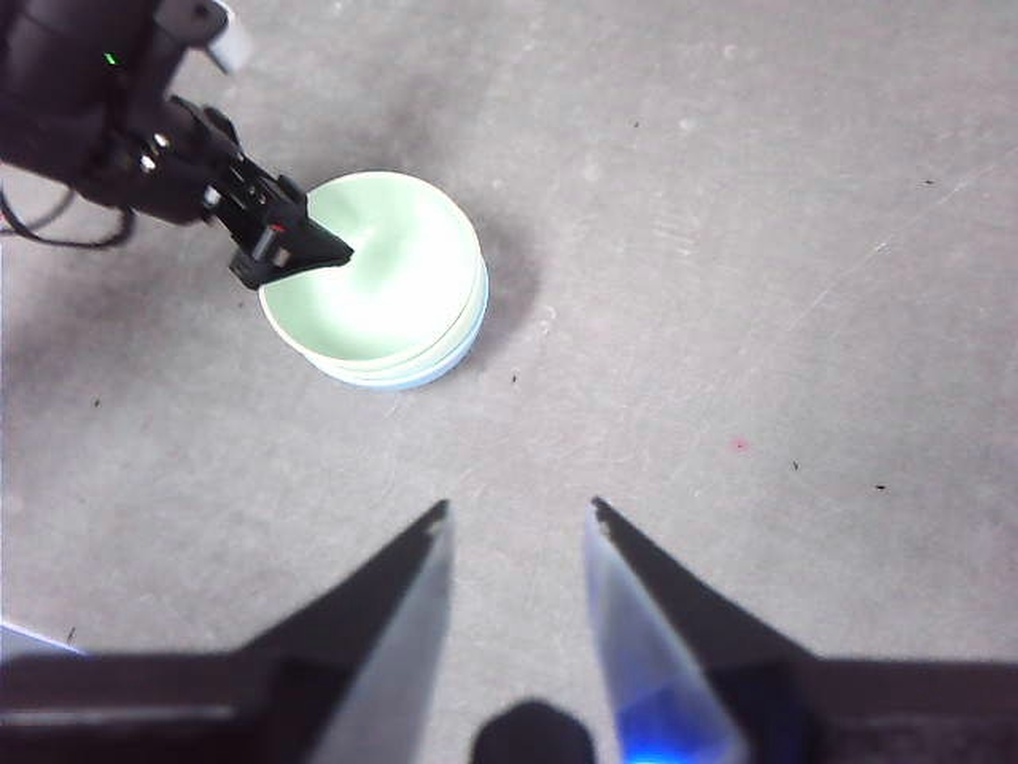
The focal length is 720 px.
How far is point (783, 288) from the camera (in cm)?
51.4
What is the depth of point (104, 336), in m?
0.533
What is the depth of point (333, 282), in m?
0.476
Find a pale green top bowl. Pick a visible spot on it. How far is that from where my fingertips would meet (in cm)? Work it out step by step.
Where the fingertips would meet: pixel (521, 518), depth ≈ 13.4 cm
Pale green top bowl: pixel (376, 311), depth ≈ 48.5 cm
Ahead = object depth - fingertip depth = 48.5 - 13.4 = 35.1 cm
Right of the fingertips ≈ -9.8 cm
Down from the fingertips ≈ -7.2 cm
Distance = √(ahead² + right² + down²) = √(35.1² + (-9.8)² + (-7.2)²) = 37.1 cm
